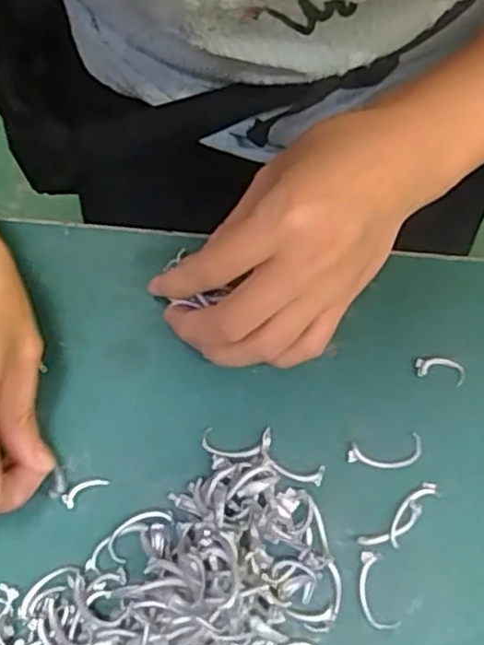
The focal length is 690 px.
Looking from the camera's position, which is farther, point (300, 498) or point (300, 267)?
point (300, 498)

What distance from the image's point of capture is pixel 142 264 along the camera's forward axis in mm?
321

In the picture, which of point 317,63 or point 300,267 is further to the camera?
point 317,63

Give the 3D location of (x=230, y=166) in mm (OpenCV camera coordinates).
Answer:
(-7, -105, 460)

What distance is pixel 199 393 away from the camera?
31.1cm

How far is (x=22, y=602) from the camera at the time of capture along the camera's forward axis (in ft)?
0.973

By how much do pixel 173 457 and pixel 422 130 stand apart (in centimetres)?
17.8

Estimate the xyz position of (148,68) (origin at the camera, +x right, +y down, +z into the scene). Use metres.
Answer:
(-0.054, -0.146, 0.390)

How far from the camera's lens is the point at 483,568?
0.983 ft

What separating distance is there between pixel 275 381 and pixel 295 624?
0.330ft

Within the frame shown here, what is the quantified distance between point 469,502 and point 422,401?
47mm

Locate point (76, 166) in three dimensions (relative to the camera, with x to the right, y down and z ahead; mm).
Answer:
(-116, -110, 482)

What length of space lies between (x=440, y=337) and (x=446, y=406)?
31mm

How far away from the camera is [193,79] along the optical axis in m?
0.388

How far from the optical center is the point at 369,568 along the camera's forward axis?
0.979 ft

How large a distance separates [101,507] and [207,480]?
0.048 meters

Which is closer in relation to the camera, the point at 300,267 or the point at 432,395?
the point at 300,267

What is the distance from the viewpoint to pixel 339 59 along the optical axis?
322 millimetres

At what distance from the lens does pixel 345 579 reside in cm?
29.9

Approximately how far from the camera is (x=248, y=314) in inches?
10.86

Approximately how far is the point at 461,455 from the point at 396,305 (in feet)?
0.235
